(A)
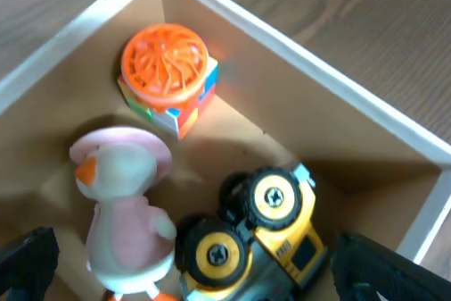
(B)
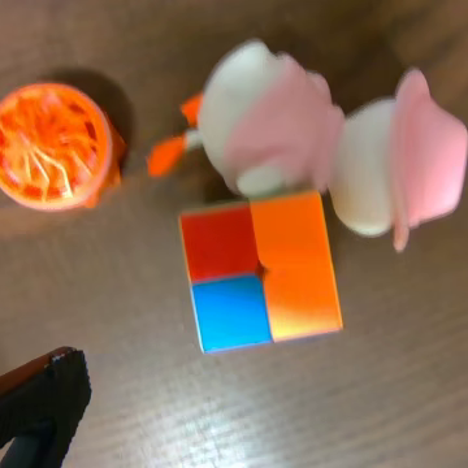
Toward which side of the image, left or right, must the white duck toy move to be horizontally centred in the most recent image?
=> Left.
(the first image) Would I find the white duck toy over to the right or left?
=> Left.
